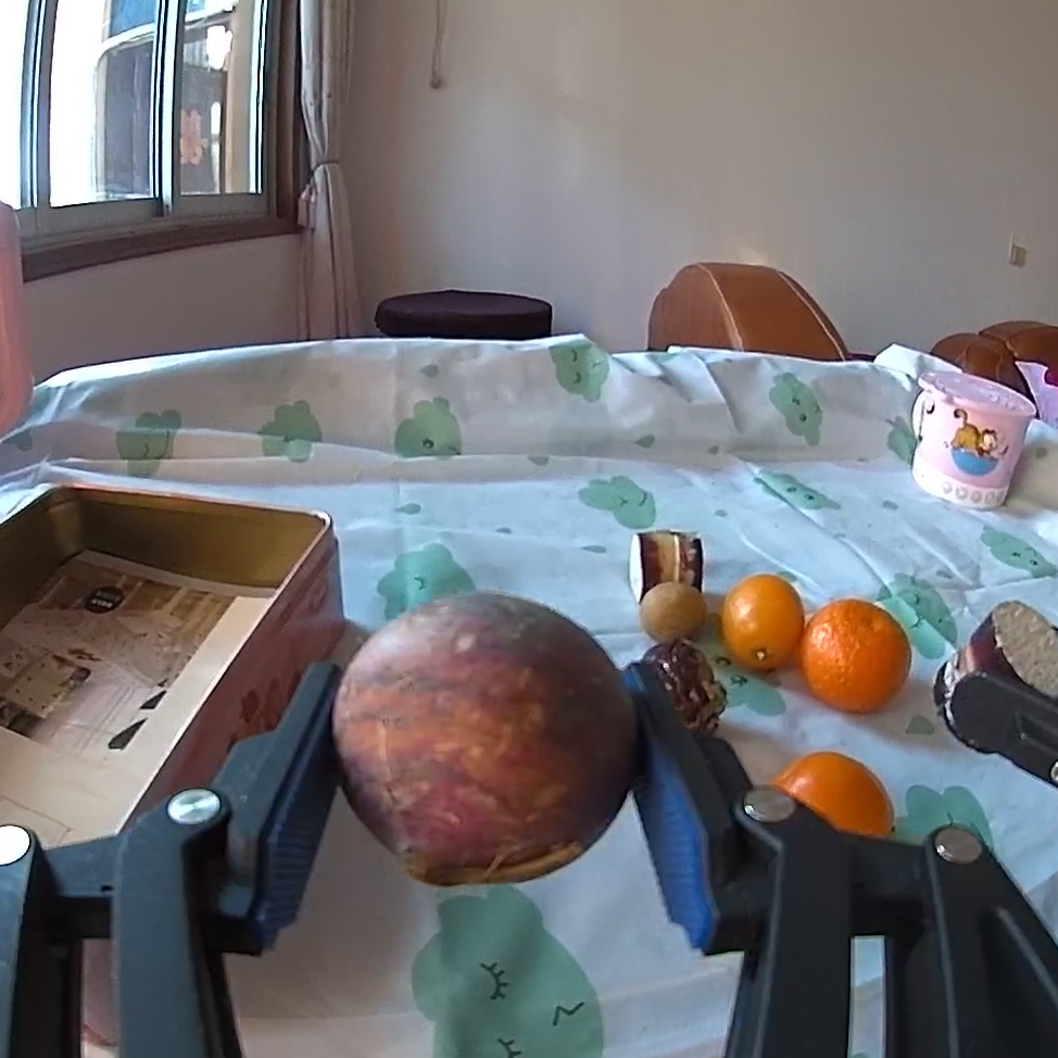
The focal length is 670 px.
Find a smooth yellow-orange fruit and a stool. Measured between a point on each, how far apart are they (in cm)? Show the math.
Smooth yellow-orange fruit: at (854, 647), depth ≈ 21.0 cm
Stool: at (413, 314), depth ≈ 203.4 cm
Difference across the image ≈ 75.8 cm
Depth difference = 203.4 − 21.0 = 182.4 cm
Distance = √(difference across the image² + depth difference²) = √(75.8² + 182.4²) = 197.5 cm
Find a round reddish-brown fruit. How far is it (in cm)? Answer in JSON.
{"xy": [479, 720], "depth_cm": 8.4}
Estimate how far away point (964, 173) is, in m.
1.90
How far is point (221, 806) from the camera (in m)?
0.07
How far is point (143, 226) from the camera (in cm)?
144.1
